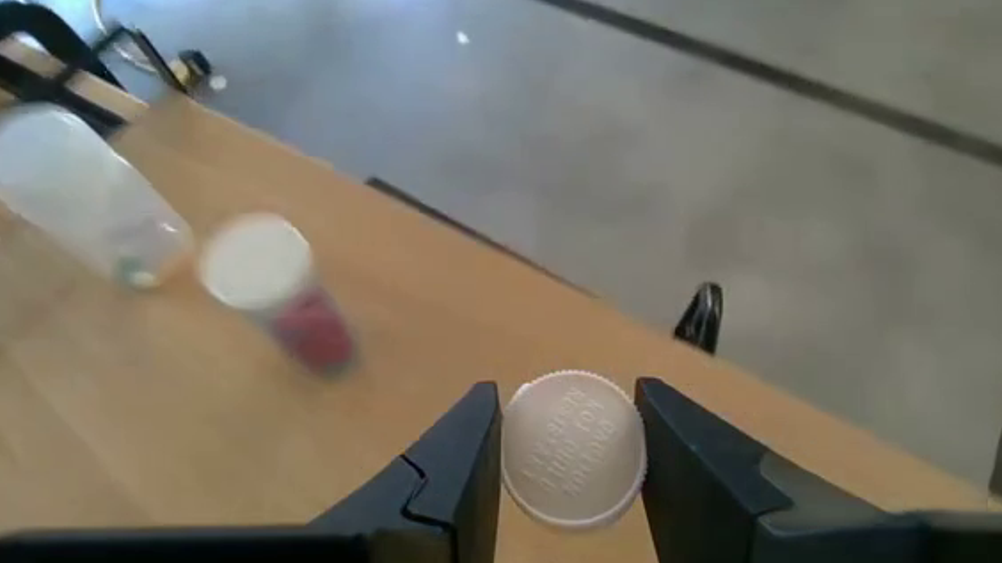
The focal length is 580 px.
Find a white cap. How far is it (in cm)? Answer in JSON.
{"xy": [572, 444], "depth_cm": 9.6}
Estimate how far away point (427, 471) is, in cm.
6.9
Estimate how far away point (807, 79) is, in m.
1.59
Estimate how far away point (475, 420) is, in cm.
8.6
